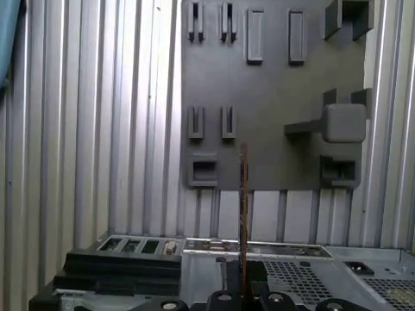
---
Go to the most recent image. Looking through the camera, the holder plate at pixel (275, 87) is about 382 millimetres away.
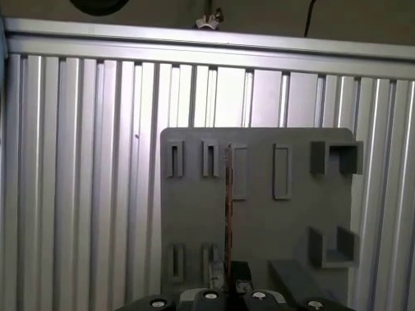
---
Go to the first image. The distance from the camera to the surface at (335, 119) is 249 millimetres.
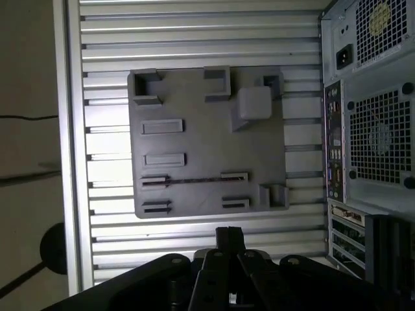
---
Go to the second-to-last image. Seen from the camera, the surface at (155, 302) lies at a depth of 110 millimetres.
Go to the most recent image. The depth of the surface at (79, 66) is 361 millimetres.
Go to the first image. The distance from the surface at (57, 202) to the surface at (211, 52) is 243 millimetres.
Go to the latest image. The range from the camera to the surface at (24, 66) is 1157 millimetres.
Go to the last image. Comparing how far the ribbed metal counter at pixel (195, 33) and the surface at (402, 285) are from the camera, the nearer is the surface at (402, 285).
